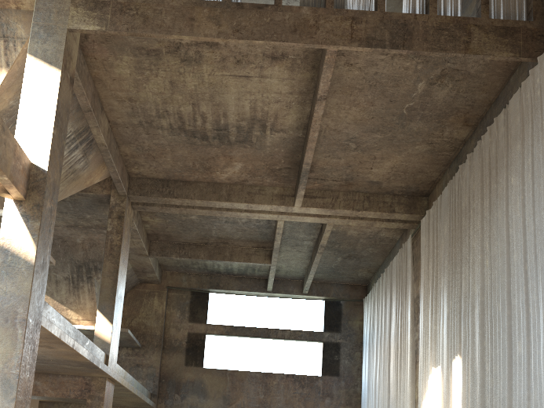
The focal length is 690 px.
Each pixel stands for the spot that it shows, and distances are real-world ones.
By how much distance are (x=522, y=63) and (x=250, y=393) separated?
56.0 feet

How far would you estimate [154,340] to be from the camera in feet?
86.8

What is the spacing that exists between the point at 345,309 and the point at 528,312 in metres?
16.7

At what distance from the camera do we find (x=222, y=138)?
54.7 ft

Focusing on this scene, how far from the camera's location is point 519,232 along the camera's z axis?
38.8 feet

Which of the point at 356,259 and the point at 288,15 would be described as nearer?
the point at 288,15

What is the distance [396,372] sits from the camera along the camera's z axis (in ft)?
65.3

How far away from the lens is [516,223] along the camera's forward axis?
1208 cm

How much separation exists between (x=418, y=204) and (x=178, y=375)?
488 inches

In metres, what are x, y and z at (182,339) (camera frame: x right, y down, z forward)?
(-3.55, 5.33, 26.84)

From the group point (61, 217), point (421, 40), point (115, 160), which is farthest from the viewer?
point (61, 217)

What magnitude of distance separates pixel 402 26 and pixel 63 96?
229 inches

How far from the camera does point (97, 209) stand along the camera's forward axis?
20.0 m

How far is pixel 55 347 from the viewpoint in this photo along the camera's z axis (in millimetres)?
12890

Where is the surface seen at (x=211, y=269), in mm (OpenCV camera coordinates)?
(-2360, 2544, 26871)

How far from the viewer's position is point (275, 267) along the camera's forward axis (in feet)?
79.7

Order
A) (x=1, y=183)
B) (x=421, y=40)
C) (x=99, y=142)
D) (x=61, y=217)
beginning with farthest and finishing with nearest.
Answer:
(x=61, y=217), (x=99, y=142), (x=421, y=40), (x=1, y=183)

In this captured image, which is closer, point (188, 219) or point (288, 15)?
point (288, 15)

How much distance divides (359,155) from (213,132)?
3.59 m

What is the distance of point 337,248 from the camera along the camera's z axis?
2363 cm

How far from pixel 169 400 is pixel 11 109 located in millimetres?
15511

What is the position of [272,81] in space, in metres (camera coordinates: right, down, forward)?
(0.00, -2.38, 14.33)
